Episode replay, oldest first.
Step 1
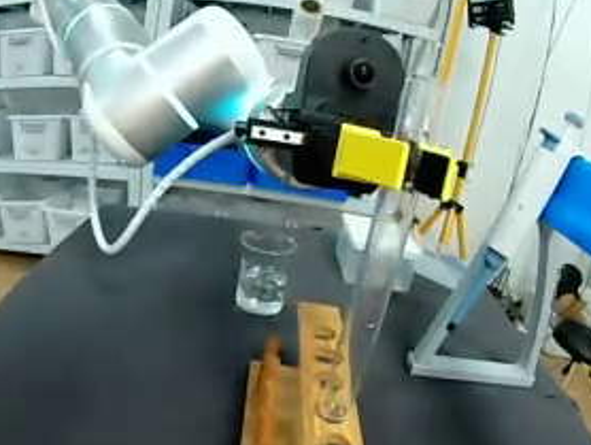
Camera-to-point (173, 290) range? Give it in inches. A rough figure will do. ~21 inches
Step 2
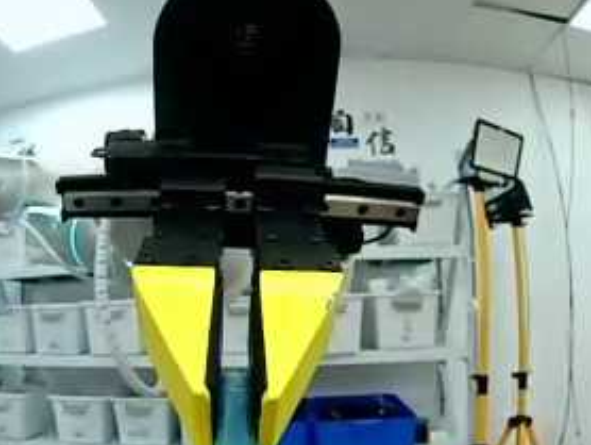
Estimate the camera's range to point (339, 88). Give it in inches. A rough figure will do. ~101 inches
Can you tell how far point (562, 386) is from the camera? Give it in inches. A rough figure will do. ~83 inches
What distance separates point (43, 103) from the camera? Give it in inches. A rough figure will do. ~105 inches
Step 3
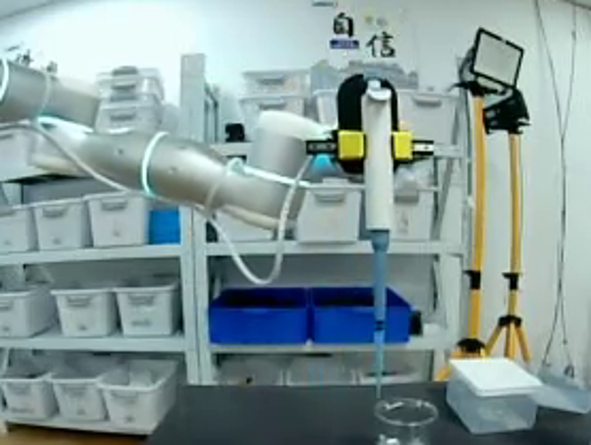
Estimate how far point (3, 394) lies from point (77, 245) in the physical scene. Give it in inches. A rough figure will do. ~37 inches
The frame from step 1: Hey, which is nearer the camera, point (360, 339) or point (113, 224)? point (360, 339)
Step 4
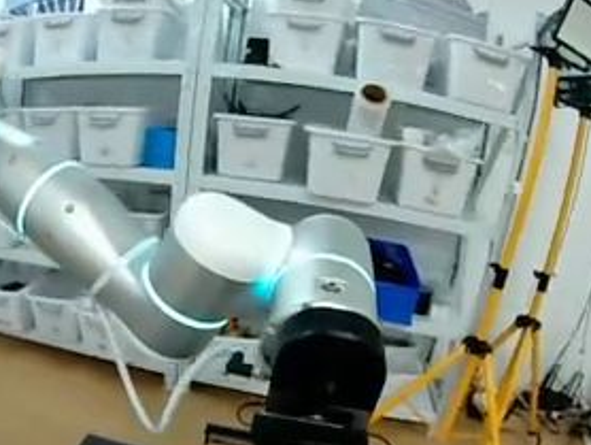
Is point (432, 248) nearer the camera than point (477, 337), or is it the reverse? point (477, 337)
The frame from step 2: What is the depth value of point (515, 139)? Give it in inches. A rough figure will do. ~67 inches
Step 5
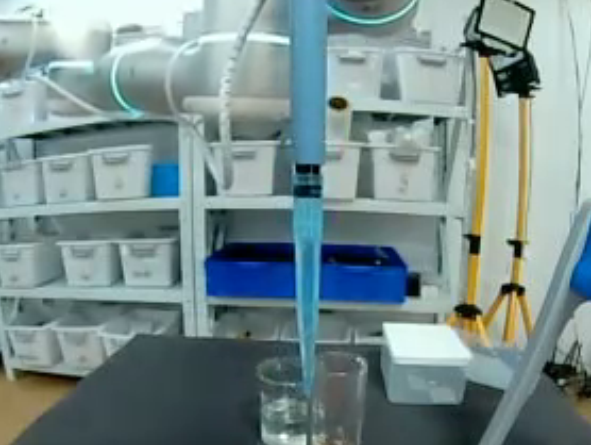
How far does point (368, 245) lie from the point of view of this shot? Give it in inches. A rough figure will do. ~93 inches
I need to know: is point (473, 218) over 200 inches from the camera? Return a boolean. false
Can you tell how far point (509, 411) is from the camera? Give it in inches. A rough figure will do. ~13 inches
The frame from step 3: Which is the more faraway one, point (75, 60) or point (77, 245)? point (75, 60)
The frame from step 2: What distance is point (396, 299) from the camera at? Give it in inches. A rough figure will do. ~68 inches
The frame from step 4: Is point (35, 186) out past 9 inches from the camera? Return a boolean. true
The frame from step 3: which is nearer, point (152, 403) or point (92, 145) point (92, 145)
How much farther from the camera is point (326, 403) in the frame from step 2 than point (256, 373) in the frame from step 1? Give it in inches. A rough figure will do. 67 inches
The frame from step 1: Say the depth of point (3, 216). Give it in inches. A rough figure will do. ~76 inches
